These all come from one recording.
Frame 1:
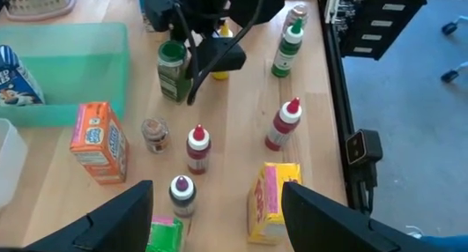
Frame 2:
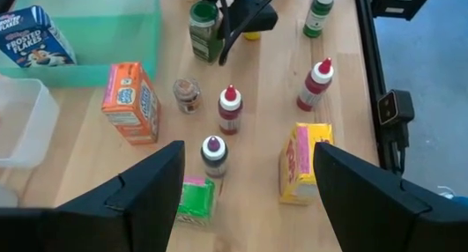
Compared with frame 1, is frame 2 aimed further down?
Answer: yes
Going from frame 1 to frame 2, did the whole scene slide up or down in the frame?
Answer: up
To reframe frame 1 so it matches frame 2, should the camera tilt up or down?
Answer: down
